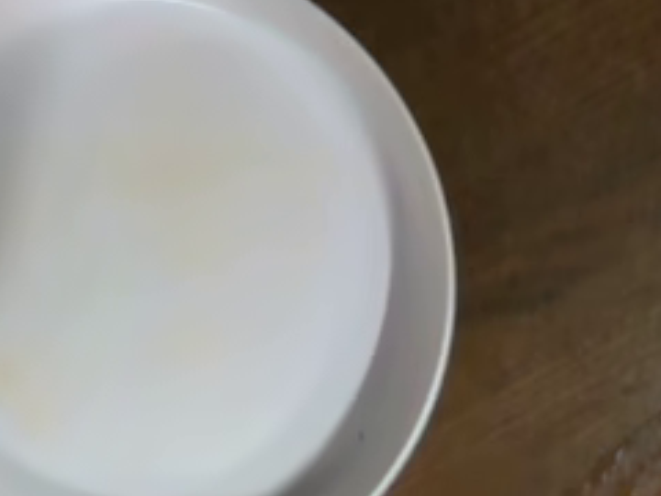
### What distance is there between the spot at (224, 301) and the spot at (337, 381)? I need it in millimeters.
About 42 mm apart.

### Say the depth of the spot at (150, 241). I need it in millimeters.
Around 271 mm.

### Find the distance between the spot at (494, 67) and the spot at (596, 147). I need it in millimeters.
I'd say 39 mm.

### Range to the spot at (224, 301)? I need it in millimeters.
That's 271 mm.

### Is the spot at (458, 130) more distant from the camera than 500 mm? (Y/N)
N

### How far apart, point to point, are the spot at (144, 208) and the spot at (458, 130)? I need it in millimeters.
Estimated: 98 mm.

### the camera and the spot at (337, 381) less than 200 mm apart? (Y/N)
N

